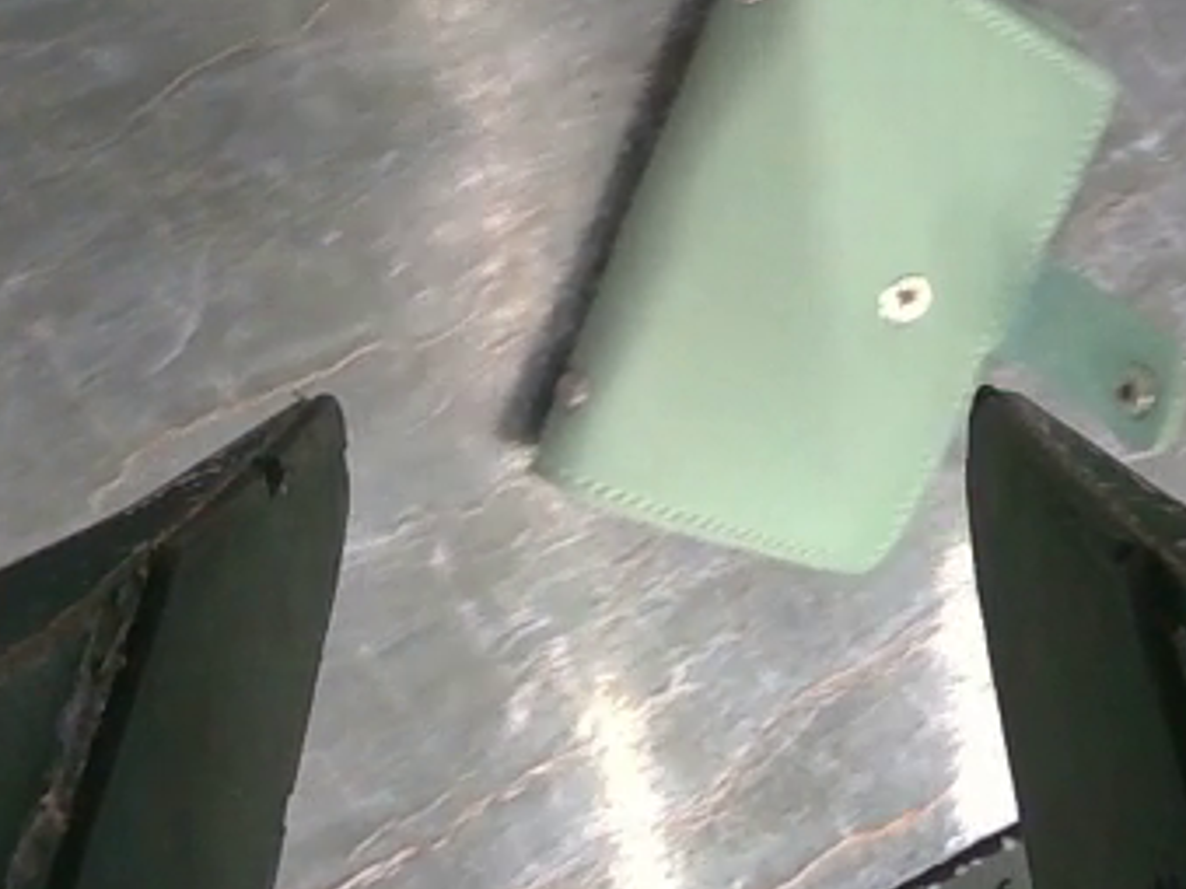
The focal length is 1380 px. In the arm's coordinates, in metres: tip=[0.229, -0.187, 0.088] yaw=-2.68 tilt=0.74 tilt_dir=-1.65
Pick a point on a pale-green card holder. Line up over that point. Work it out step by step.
Pale-green card holder: pixel (827, 267)
Where the gripper would land: (445, 265)
Offset right in the picture ≈ 0.063 m
Offset up in the picture ≈ -0.004 m
Picture right, in the arm's axes = (cos(yaw), sin(yaw)) = (cos(-2.68), sin(-2.68)) = (-0.895, -0.445)
Picture up, in the arm's axes = (-sin(yaw), cos(yaw)) = (0.445, -0.895)
Move = offset right * picture right + offset up * picture up = 0.063 * (-0.895, -0.445) + (-0.004) * (0.445, -0.895) = (-0.058, -0.024) m
Target = tip + move = (0.229, -0.187) + (-0.058, -0.024) = (0.171, -0.211) m
Length of the move = sqrt((-0.058)^2 + (-0.024)^2) = 0.063 m
Lined up to begin with (within 0.02 m)? 0.063 >= 0.02, so no
